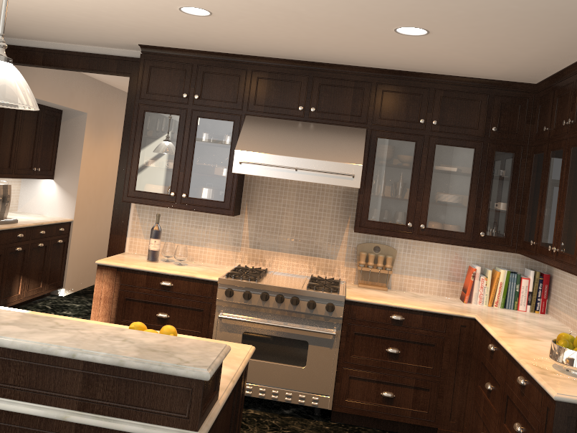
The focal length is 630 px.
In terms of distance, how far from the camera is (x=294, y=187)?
5.14 meters

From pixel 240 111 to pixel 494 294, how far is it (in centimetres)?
237

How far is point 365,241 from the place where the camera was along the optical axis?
5107 mm

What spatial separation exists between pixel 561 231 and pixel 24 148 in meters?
5.30

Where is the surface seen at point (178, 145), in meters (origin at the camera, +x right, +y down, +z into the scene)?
(-0.86, -0.55, 4.91)

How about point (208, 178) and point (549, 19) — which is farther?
point (208, 178)

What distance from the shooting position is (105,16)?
4.06m

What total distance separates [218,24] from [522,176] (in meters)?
2.47

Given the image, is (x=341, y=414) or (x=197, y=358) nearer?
(x=197, y=358)

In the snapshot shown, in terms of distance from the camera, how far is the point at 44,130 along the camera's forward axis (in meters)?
6.99

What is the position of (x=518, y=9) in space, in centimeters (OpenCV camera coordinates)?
(108, -97, 292)

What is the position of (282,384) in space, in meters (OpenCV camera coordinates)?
(-0.04, 1.19, 4.59)

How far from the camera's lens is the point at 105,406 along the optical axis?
1.91 metres

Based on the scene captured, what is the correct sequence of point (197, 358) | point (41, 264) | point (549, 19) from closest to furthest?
point (197, 358) → point (549, 19) → point (41, 264)

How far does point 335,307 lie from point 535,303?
5.09 ft

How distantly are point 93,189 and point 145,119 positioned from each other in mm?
3216

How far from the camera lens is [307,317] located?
4.52m

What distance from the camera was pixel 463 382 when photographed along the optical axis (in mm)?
4483

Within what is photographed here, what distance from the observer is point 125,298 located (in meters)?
4.69

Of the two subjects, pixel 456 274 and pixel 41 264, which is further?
pixel 41 264

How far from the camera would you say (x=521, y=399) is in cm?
329

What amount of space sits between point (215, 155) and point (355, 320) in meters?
1.64

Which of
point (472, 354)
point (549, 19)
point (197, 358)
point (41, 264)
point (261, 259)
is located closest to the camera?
point (197, 358)
